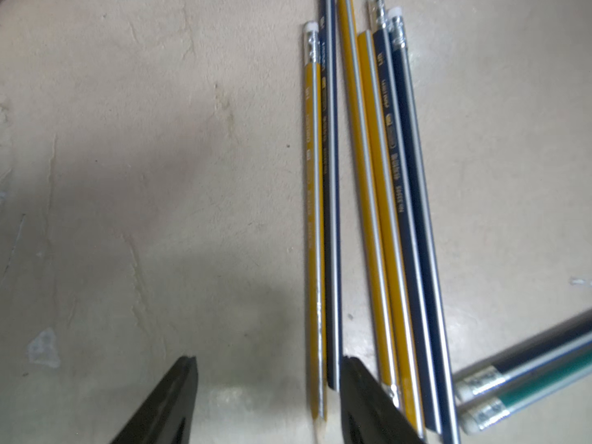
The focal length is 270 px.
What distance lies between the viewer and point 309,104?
12.4 cm

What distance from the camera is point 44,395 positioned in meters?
0.11

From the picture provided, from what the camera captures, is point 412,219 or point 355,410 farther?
point 412,219

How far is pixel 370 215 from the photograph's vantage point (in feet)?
0.41

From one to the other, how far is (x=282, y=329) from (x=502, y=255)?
102mm

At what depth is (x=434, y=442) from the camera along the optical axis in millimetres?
125

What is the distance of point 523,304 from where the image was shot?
130 mm

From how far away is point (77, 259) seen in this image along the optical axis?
11.5cm

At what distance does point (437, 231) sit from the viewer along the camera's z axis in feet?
0.42

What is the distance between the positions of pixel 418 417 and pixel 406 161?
4.06 inches

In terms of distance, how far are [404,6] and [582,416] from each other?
0.611 ft

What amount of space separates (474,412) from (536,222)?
8.3cm

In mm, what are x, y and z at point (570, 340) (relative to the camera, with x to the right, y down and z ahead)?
(119, 48, 132)

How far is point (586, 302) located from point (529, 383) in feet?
0.14

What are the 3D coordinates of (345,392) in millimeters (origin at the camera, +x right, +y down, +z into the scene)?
(16, 54, 96)

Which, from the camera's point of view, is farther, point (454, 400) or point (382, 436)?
point (454, 400)

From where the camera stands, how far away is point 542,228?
13.2 centimetres

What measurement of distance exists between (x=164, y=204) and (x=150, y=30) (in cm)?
7.8

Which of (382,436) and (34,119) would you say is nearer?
(382,436)

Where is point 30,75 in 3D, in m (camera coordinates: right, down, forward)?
(-0.126, -0.065, 0.117)

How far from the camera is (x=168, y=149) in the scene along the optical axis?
12.0 centimetres
